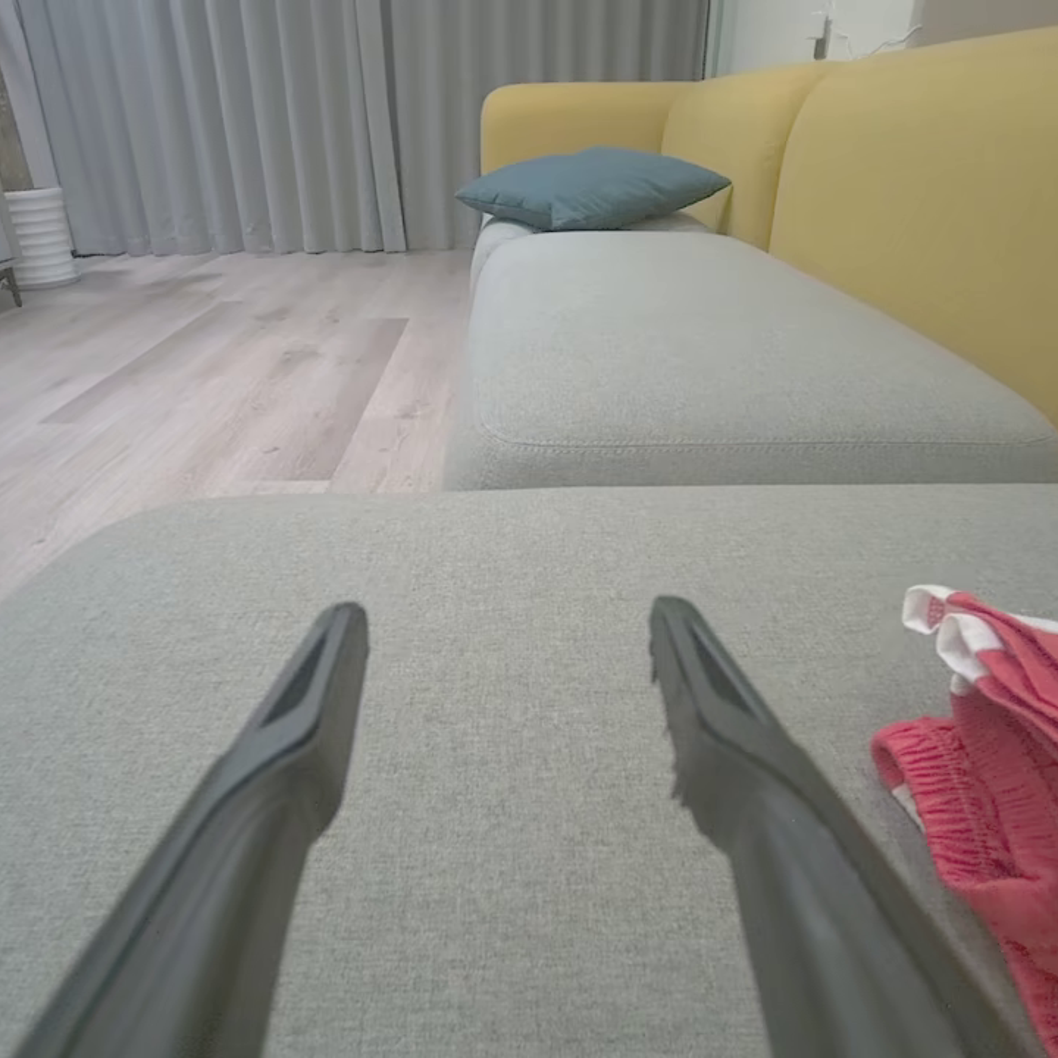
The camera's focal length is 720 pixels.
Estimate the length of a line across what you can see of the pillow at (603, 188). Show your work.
Actual span ≈ 63.2 cm
Edges: (462, 188), (723, 188)
Apparent span = 723 - 462 = 261 px
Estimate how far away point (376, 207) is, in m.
3.458
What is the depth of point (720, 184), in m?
1.653
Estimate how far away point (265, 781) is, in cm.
7.3
